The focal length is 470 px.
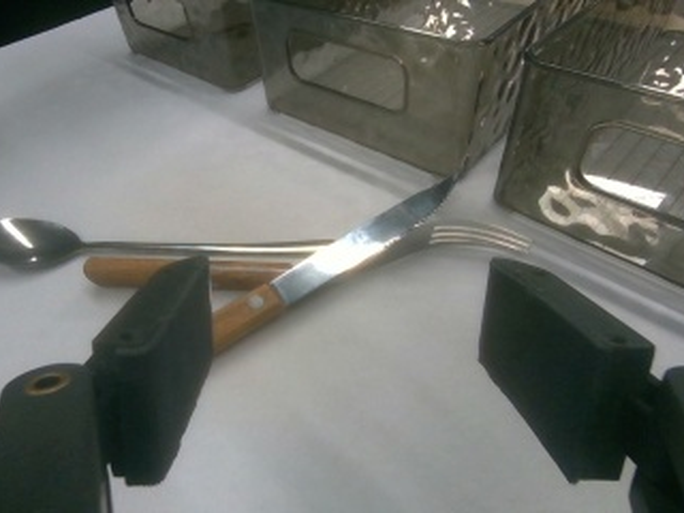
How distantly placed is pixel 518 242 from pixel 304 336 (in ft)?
0.364

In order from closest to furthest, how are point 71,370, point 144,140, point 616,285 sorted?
point 71,370
point 616,285
point 144,140

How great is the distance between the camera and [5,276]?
223 mm

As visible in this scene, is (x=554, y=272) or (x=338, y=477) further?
(x=554, y=272)

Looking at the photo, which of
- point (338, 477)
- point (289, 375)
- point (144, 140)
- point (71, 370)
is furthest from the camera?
point (144, 140)

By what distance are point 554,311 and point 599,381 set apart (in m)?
0.013

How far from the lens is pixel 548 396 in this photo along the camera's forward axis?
0.083 metres

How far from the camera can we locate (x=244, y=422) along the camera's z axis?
0.170m

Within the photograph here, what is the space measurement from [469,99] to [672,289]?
120 mm

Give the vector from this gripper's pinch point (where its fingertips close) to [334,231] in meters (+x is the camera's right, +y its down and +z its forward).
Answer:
(-0.004, -0.019, 0.126)

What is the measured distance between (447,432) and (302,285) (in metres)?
0.080

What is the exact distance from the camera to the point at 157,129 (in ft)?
1.029

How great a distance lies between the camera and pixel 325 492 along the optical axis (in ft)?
0.504

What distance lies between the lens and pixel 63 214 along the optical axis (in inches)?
10.01

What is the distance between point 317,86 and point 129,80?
7.35 inches

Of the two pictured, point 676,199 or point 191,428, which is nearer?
point 191,428

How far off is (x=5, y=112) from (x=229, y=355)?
0.304 metres

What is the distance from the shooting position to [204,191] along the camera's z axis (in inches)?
10.44

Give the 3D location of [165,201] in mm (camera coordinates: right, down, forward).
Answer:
(-101, -31, 259)

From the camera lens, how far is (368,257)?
20.8 centimetres

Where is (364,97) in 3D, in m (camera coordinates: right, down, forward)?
(0.012, -0.088, 0.257)

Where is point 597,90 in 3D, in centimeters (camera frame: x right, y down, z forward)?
(9.4, -6.2, 18.0)

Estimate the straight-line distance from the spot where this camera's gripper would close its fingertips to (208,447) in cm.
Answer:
9.3

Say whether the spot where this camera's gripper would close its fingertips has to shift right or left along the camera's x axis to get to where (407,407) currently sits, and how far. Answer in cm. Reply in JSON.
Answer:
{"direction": "right", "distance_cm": 2.4}

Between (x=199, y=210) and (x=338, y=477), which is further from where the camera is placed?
(x=199, y=210)

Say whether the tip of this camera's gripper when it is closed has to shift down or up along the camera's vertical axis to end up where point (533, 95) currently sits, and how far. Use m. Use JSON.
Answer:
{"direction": "up", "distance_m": 0.073}

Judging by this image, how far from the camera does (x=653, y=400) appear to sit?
0.071m
